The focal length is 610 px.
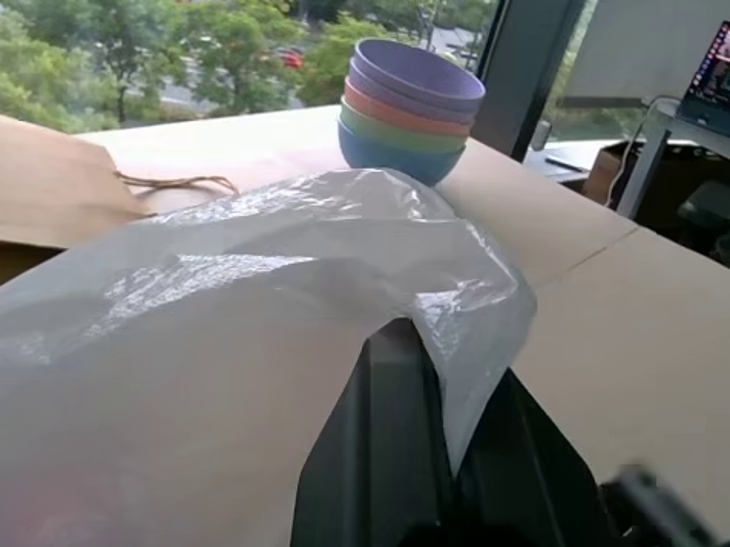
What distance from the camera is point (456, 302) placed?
0.08 metres

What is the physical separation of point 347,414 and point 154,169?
1.702 ft

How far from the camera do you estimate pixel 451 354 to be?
2.94 inches

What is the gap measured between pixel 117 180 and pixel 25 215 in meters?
0.12

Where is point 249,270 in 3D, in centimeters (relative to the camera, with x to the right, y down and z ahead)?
(-2.2, -0.1, 11.6)

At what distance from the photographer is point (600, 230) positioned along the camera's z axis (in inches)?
25.84

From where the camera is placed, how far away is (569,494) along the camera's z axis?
6.1 cm

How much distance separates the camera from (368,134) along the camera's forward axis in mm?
564

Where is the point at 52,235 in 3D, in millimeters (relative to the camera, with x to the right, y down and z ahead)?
(-190, -23, 366)

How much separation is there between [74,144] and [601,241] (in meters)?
0.51

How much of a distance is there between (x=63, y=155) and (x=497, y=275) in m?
0.47

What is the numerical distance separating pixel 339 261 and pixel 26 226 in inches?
12.62

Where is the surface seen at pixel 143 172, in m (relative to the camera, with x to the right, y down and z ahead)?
(-0.195, -0.089, 0.534)

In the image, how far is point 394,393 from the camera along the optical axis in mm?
69

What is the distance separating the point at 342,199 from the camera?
0.12 m

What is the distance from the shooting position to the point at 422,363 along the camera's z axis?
7.4 cm

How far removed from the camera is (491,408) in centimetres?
6.8
